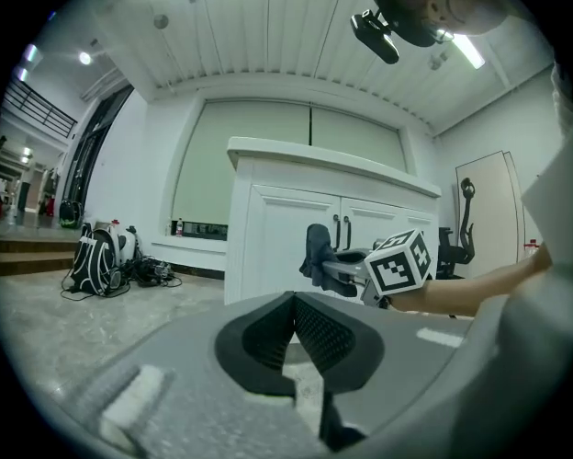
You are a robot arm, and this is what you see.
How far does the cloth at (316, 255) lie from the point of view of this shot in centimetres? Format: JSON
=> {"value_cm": 27.2}
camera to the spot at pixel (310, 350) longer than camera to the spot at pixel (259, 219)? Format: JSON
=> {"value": false}
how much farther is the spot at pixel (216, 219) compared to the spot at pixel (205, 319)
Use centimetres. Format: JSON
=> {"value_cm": 141.4}
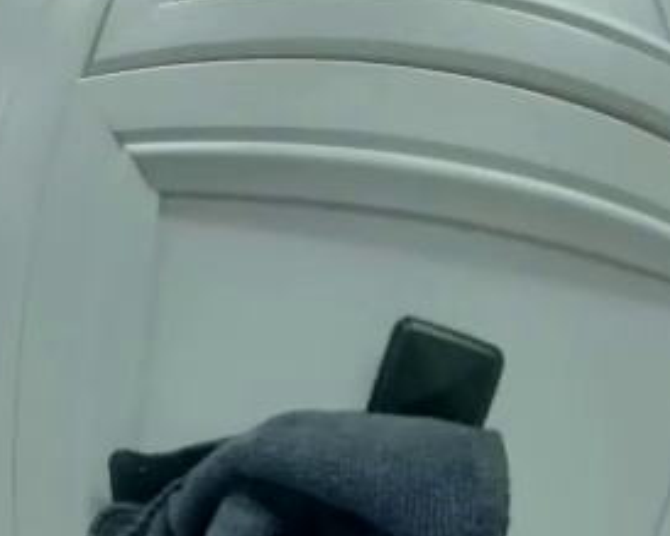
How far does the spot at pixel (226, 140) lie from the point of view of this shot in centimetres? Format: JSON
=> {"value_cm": 10.1}
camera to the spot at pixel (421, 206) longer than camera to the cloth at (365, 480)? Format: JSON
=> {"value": true}
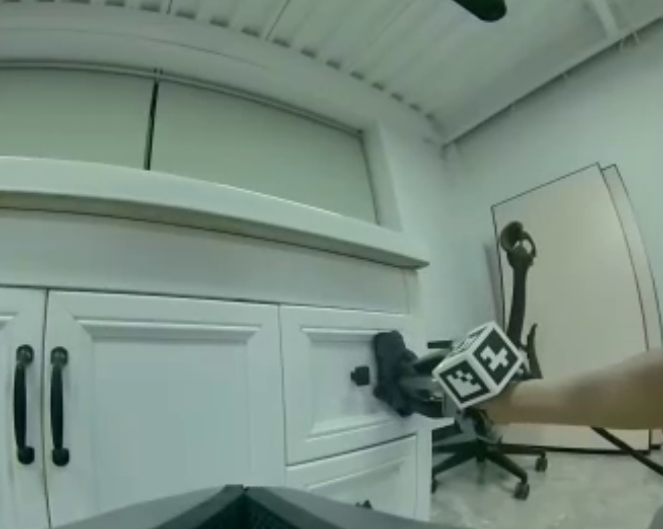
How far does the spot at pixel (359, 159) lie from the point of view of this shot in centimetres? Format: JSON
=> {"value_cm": 261.8}
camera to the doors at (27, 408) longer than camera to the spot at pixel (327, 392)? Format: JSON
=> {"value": false}
